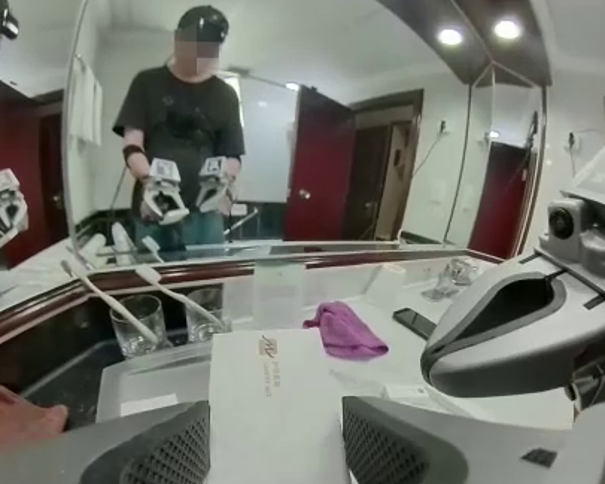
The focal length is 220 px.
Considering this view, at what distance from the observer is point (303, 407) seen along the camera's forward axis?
3.74 inches

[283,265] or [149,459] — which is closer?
[149,459]

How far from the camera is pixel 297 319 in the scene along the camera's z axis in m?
0.391

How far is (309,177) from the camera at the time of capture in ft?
6.271

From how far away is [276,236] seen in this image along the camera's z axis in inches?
117.75

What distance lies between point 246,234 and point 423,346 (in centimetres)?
253.9

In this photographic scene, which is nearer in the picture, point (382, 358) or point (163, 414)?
point (163, 414)

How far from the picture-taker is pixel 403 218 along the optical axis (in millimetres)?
1702

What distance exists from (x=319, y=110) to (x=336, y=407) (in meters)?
2.084

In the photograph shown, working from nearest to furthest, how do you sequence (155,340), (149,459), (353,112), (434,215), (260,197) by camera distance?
(149,459), (155,340), (434,215), (353,112), (260,197)

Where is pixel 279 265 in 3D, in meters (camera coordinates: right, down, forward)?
(-0.040, 0.041, 0.391)

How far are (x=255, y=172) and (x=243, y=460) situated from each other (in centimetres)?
242.3

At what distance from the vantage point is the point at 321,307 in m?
0.453

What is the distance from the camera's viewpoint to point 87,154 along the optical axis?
939 millimetres

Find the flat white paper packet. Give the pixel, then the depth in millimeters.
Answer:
[273,417], 89 millimeters

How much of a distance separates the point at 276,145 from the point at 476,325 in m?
2.435

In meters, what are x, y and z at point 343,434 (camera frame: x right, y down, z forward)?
(0.024, 0.097, 0.089)

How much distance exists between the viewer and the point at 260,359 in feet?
0.353
